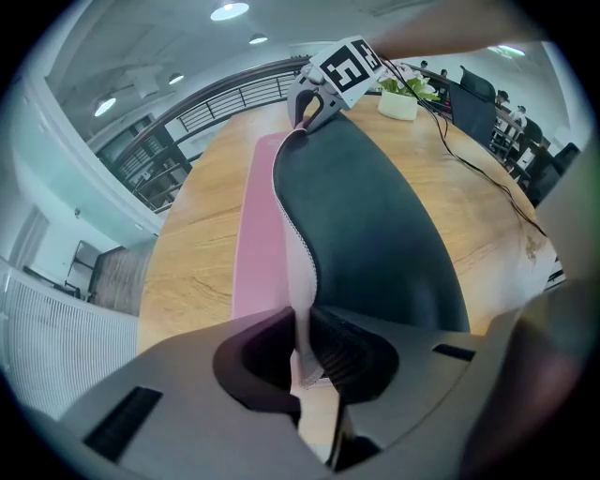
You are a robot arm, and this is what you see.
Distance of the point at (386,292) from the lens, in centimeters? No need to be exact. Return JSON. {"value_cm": 11}
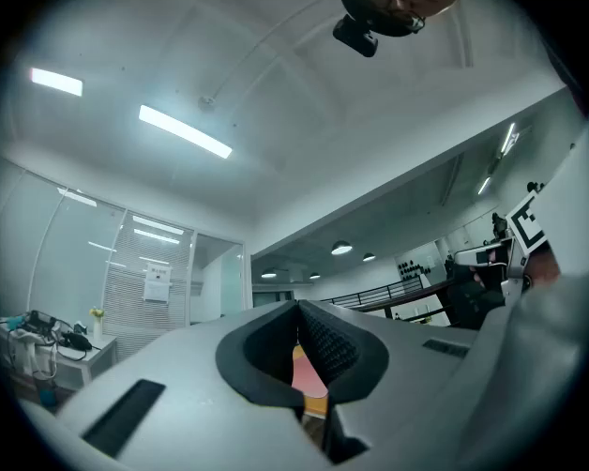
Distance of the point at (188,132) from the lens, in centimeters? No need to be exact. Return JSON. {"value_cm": 122}
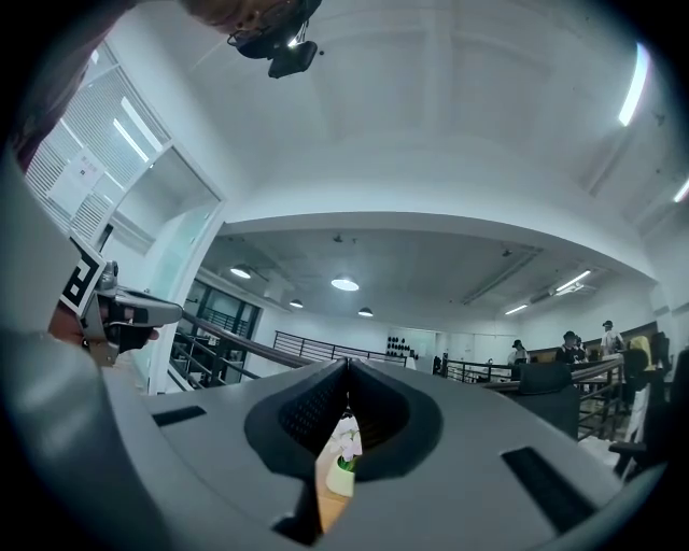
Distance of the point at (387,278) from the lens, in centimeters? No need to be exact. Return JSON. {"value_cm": 573}
